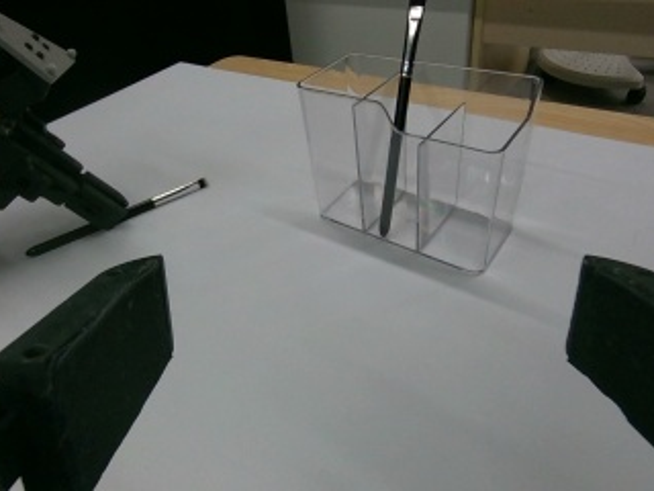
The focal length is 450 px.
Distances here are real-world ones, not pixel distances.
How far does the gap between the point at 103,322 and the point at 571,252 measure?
278mm

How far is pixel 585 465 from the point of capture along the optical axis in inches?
7.20

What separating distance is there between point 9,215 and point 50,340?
409 mm

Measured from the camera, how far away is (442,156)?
0.760 ft

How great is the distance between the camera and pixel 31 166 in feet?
0.954

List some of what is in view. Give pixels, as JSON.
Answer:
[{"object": "clear organiser", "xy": [469, 154]}]

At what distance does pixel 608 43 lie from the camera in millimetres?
1201

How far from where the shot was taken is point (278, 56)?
166.5 centimetres

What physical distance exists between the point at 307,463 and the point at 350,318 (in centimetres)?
8.4

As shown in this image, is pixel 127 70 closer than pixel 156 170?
No

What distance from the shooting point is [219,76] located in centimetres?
59.2

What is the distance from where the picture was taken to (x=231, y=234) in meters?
0.331

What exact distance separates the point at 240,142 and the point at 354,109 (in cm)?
22.3

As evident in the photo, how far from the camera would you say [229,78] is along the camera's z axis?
0.583 metres

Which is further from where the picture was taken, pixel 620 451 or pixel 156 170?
pixel 156 170

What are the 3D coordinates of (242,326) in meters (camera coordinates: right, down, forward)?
(-0.050, 0.048, 0.263)

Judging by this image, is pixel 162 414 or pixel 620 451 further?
pixel 162 414

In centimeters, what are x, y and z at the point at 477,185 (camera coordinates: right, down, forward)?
(7.8, -3.1, 22.9)
